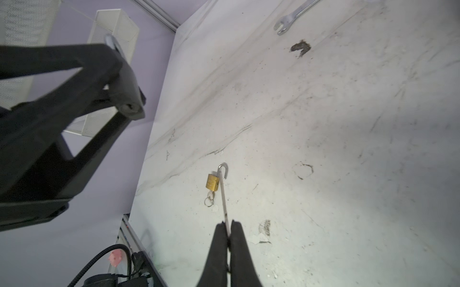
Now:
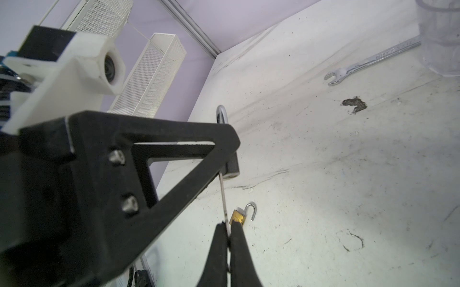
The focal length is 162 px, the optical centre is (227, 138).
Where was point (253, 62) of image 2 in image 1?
[211, 28]
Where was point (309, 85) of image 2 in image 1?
[262, 39]
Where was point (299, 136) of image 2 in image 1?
[257, 91]
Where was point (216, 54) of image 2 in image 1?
[175, 27]
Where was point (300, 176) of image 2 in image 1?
[261, 127]
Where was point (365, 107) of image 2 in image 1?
[309, 48]
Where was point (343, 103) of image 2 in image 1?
[291, 49]
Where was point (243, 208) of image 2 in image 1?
[216, 170]
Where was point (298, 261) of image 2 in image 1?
[264, 200]
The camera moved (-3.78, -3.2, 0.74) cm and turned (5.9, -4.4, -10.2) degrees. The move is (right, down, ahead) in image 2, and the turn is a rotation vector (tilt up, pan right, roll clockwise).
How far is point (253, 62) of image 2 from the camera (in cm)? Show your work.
Same point in image 1: (211, 28)
Lens distortion: small, but non-square pixels can throw off triangulation
Depth ≈ 47.1 cm
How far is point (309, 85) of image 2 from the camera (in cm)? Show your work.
Same point in image 1: (262, 39)
Lens distortion: small, but non-square pixels can throw off triangulation
Depth ≈ 30.1 cm
